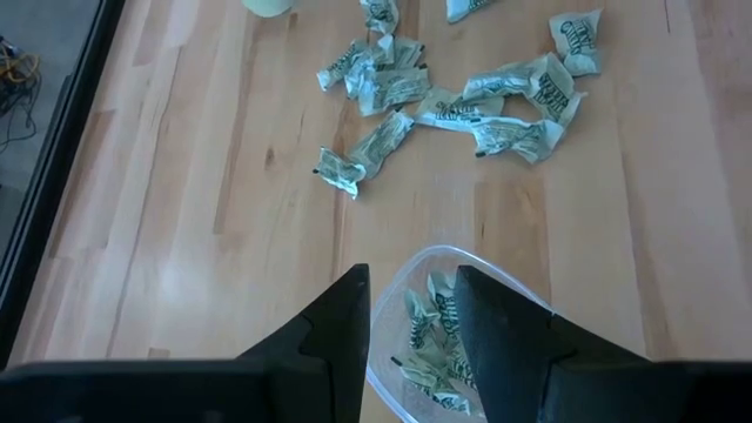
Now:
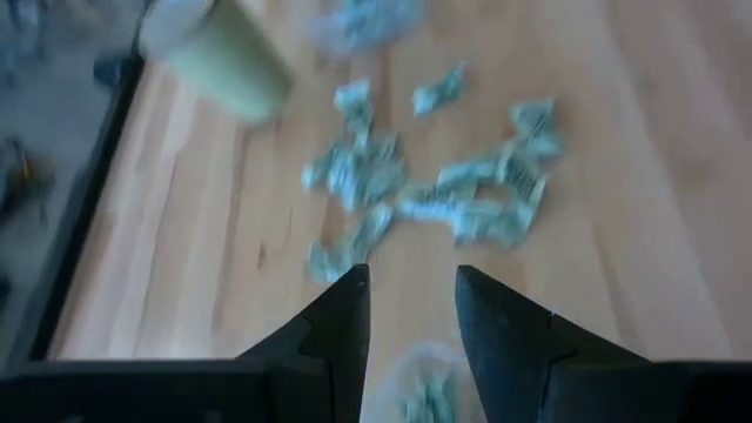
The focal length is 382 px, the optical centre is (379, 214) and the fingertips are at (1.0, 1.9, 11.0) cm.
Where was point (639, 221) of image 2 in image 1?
[673, 148]
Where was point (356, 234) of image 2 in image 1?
[371, 142]
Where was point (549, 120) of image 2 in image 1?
[592, 35]
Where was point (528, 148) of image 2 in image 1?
[565, 63]
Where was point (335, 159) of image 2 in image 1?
[354, 61]
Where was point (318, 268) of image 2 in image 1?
[329, 175]
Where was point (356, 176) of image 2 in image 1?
[376, 81]
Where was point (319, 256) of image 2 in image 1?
[330, 163]
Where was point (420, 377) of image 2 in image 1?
[430, 276]
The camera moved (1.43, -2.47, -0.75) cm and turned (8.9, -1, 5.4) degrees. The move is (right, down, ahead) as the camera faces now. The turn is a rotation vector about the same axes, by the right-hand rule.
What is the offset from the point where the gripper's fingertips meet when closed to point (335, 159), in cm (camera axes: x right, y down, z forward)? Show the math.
In image 1: (354, 61)
Lens distortion: small
Without the rotation = (354, 61) rotated by (-8.9, 1, -5.4) degrees = (351, 129)
Shift in y = 129 - 159 = -30 px
Pixels from centre = 129 - 214 = -85 px
Depth = (focal length * move down - pixels from centre * move ahead) / shift = (382 * (-2.47) - (-85) * (-0.75)) / (-30) = (-943.54 - 63.75) / (-30) = -1007.29 / (-30) = 33.6 cm
Right of the camera = (x - centre x) * depth / focal length = (335 - 379) * 33.6 / 382 = -3.9 cm
Down from the camera = (y - centre y) * depth / focal length = (159 - 214) * 33.6 / 382 = -4.8 cm
Offset = (right, down, depth) - fingertips = (-3.9, -4.8, 33.6) - (1.0, 1.9, 11.0) = (-4.9, -6.7, 22.6) cm
Would closing now pinch that exact spot? no
